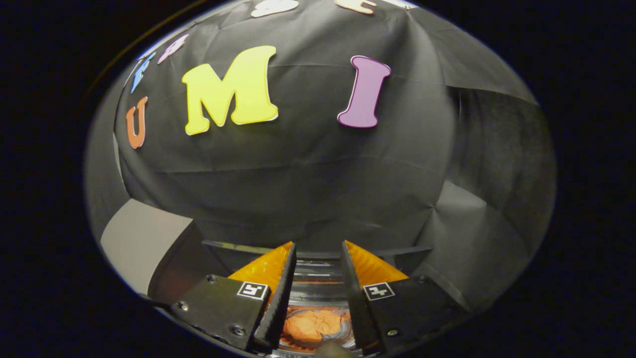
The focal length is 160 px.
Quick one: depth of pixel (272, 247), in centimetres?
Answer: About 74.0 cm.
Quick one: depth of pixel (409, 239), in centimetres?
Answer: About 56.7 cm.
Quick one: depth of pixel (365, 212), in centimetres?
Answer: About 66.0 cm.
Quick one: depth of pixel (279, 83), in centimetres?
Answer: About 36.9 cm.
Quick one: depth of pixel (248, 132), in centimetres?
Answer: About 43.9 cm.
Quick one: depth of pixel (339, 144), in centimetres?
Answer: About 50.6 cm.
